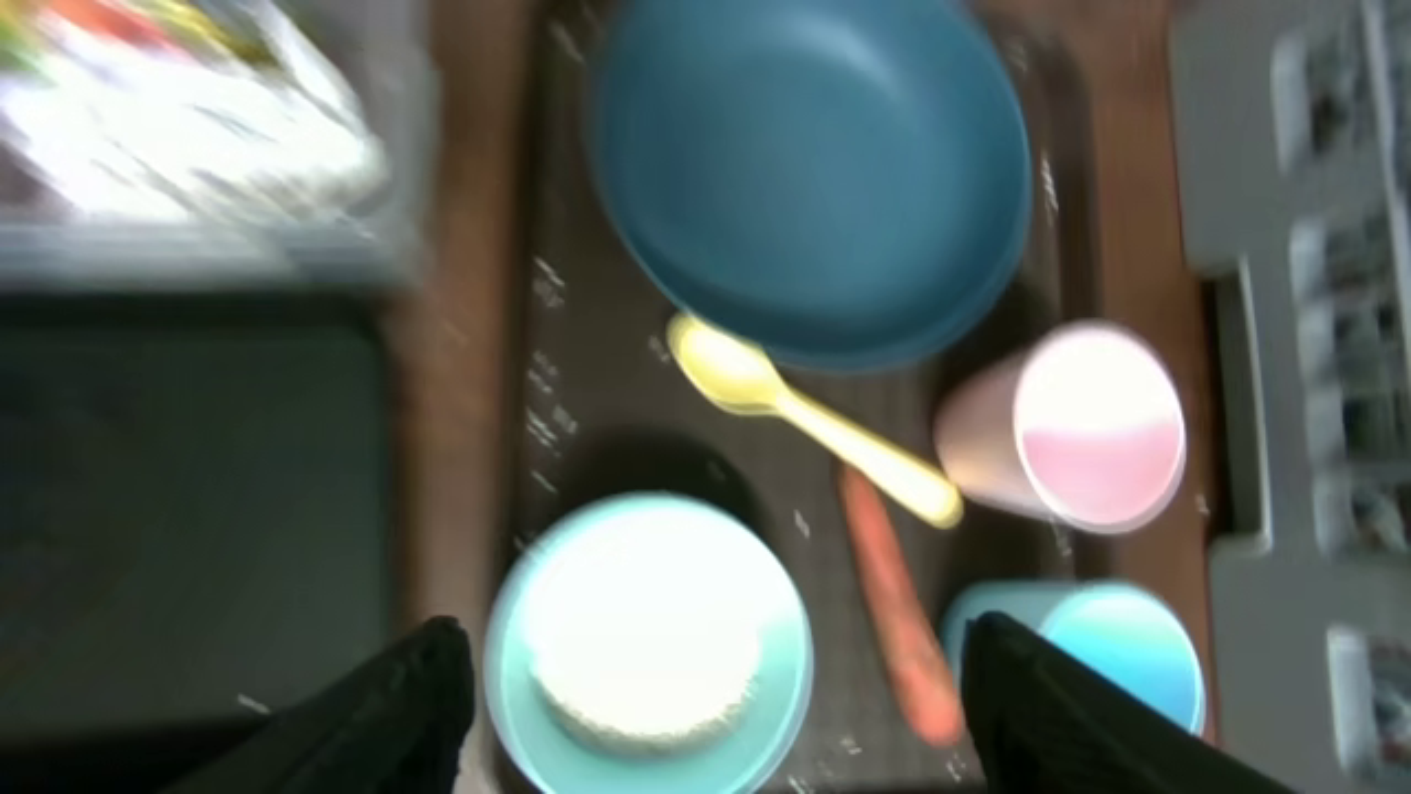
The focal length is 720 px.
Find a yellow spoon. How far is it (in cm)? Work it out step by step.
Pixel: (728, 367)
Edges: (668, 339), (960, 499)
Size in pixels = √((960 − 668)² + (499 − 339)²) = 333 px
True size ≈ 16.0 cm
Depth = focal length × true size / size in pixels = 720 × 16.0 / 333 = 34.6 cm
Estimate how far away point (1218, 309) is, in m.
0.392
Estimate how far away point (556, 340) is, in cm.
32.2
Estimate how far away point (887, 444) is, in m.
0.340
